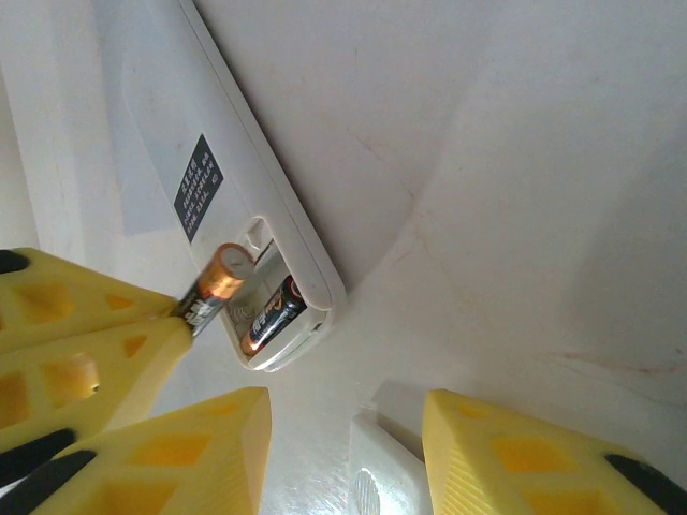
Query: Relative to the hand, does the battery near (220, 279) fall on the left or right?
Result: Left.
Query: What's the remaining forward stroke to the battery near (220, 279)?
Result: 22 mm.
